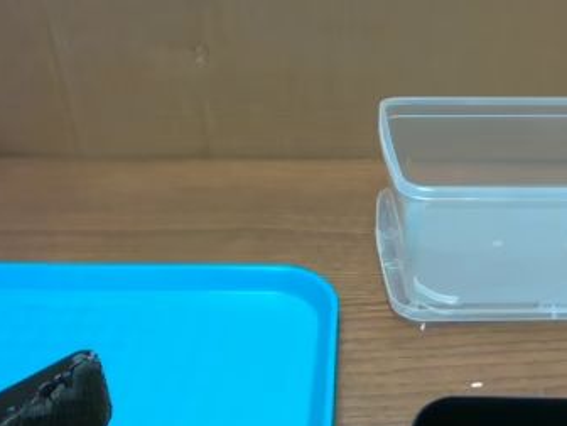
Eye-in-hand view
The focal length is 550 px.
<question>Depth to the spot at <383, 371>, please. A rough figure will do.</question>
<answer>Roughly 14 in from the viewpoint.</answer>
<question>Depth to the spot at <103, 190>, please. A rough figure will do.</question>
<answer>Roughly 23 in from the viewpoint.</answer>
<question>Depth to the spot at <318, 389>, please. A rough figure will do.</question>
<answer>Roughly 13 in from the viewpoint.</answer>
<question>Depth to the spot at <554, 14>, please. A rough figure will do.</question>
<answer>Roughly 20 in from the viewpoint.</answer>
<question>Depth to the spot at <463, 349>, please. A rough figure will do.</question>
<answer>Roughly 14 in from the viewpoint.</answer>
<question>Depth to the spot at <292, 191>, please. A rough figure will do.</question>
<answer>Roughly 22 in from the viewpoint.</answer>
